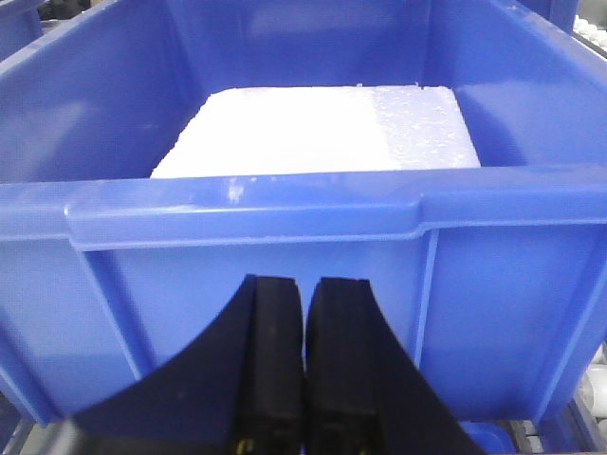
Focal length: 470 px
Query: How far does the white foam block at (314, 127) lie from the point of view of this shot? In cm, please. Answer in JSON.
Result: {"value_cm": 41.2}
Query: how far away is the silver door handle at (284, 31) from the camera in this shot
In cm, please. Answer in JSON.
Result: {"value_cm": null}
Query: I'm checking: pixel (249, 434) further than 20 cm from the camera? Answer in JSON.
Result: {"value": false}
